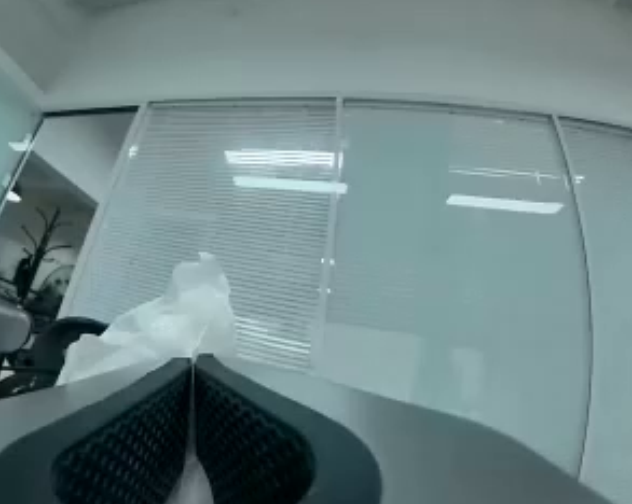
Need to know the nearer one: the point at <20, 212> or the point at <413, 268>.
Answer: the point at <413, 268>
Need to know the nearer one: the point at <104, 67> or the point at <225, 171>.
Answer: the point at <225, 171>
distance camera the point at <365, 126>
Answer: 1.48 m
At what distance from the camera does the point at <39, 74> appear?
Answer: 1.53 m
